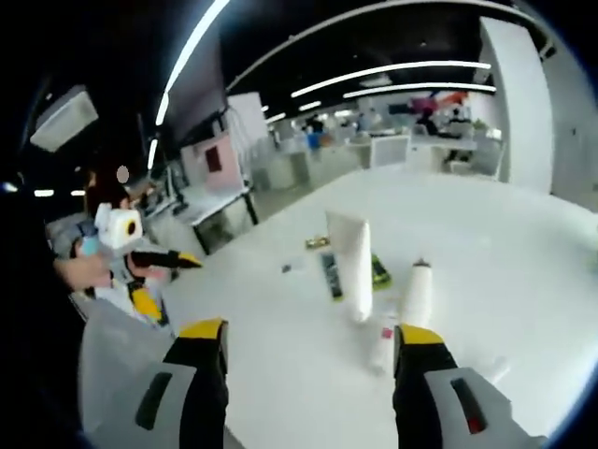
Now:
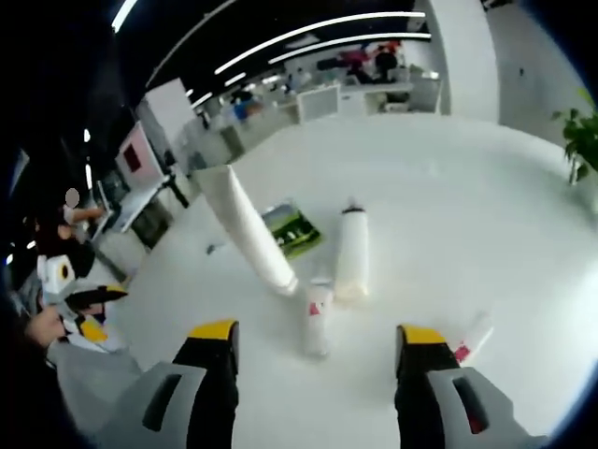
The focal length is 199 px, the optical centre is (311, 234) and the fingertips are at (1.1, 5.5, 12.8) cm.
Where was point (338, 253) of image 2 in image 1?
[406, 297]
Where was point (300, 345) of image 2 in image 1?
[366, 364]
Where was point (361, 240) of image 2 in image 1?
[425, 290]
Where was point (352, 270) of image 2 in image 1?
[418, 311]
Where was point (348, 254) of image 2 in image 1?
[414, 299]
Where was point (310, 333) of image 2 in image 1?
[378, 353]
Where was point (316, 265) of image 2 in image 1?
[387, 302]
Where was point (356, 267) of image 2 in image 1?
[421, 309]
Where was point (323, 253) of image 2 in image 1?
[393, 295]
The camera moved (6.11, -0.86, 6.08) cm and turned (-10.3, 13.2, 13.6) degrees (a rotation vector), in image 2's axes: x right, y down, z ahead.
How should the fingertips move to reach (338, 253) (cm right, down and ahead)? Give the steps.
Match in image 1: (406, 297)
Lens distortion: too large to triangulate
Estimated depth ≈ 24.2 cm
Right of the camera = (x - centre x) × depth / focal length = (338 - 311) × 24.2 / 199 = 3.3 cm
Down from the camera = (y - centre y) × depth / focal length = (253 - 234) × 24.2 / 199 = 2.3 cm
Offset = (right, down, depth) - fingertips = (3.3, 2.3, 24.2) - (1.1, 5.5, 12.8) = (2.2, -3.2, 11.4) cm
Between the fingers? no
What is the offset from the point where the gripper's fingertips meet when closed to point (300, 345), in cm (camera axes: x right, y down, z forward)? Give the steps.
Match in image 1: (366, 364)
Lens distortion: too large to triangulate
Estimated depth ≈ 20.2 cm
Right of the camera ≈ -1.2 cm
Down from the camera ≈ 12.7 cm
Offset = (right, down, depth) - fingertips = (-1.2, 12.7, 20.2) - (1.1, 5.5, 12.8) = (-2.3, 7.2, 7.4) cm
Between the fingers? no
